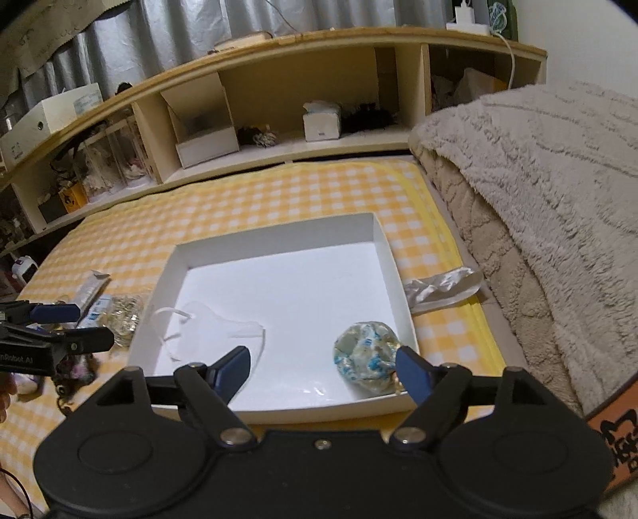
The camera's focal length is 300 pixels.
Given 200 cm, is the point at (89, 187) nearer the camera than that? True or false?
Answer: true
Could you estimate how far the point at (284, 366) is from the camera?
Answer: 31.3 cm
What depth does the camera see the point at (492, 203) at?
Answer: 32.2 cm
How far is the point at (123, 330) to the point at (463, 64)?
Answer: 106.8 cm
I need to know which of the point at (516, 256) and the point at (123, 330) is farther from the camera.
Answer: the point at (123, 330)
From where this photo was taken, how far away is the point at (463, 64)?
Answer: 66.6 cm
